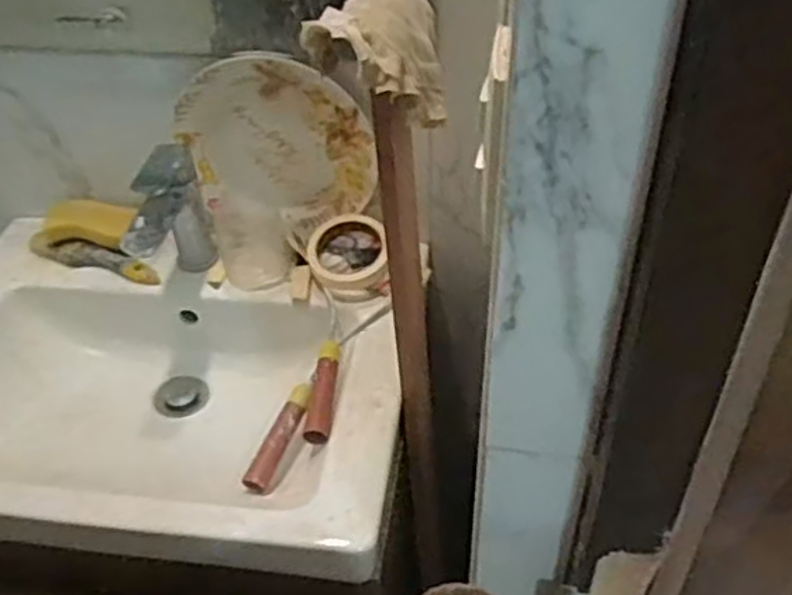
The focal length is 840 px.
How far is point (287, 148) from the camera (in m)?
0.95
